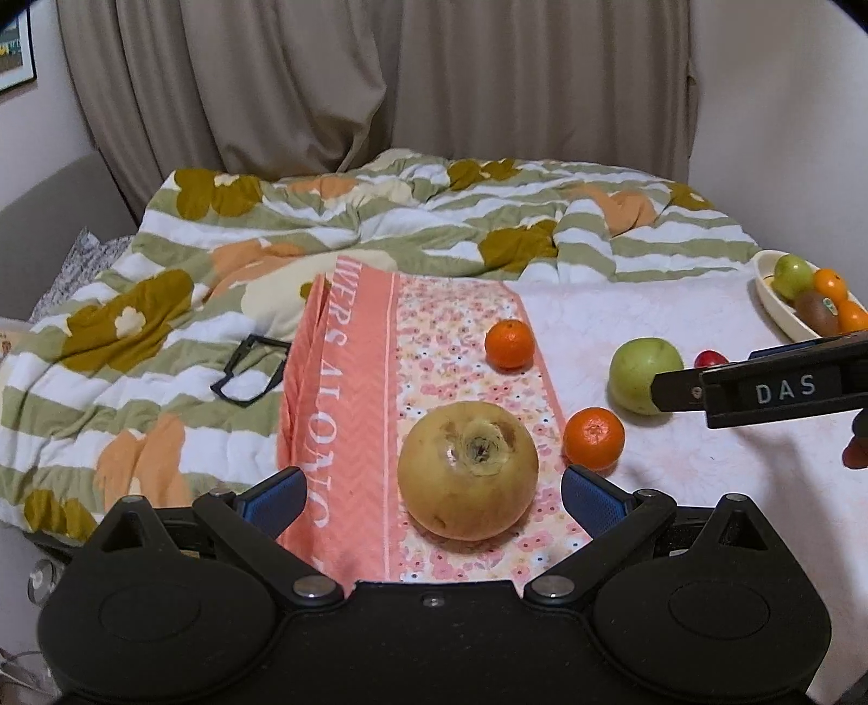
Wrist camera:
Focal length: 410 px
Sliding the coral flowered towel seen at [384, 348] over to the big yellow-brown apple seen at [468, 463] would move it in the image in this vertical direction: down.
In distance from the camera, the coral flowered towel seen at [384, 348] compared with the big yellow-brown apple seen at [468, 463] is farther.
